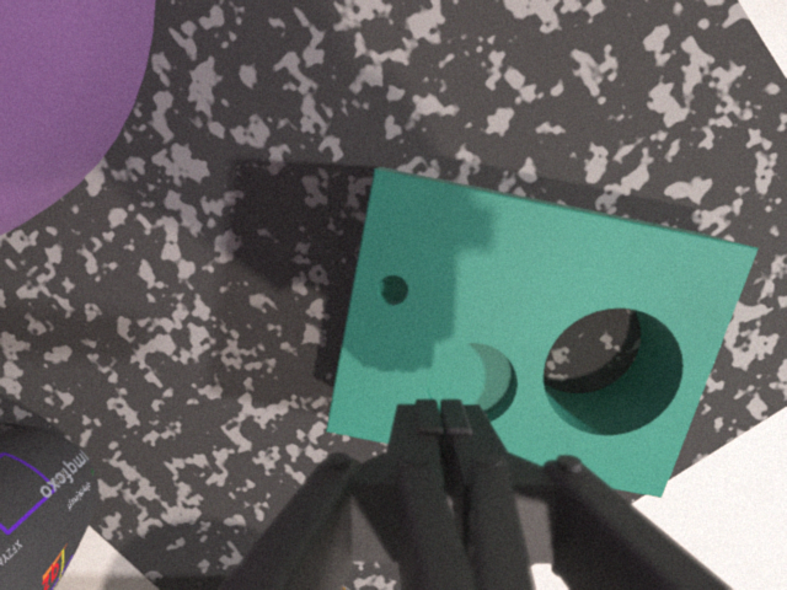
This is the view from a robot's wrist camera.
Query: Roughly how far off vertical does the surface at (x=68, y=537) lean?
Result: 9°
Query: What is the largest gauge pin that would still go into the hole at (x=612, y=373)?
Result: 5 centimeters
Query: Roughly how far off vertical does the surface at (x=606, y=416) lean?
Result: 0°
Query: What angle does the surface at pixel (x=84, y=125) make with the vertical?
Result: 11°
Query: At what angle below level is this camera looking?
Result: 75°
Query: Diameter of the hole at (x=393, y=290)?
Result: 1 centimeter
